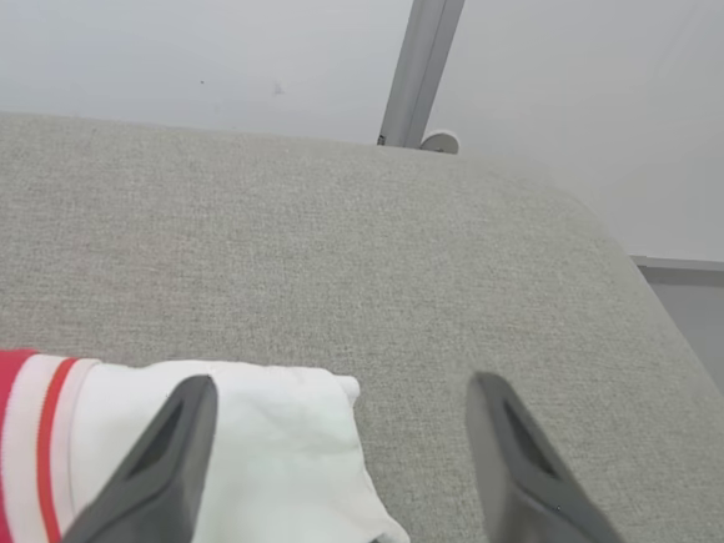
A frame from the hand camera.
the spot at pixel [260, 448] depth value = 0.193 m
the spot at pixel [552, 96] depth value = 0.675 m
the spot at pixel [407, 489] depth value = 0.232 m
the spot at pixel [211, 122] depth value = 0.553 m
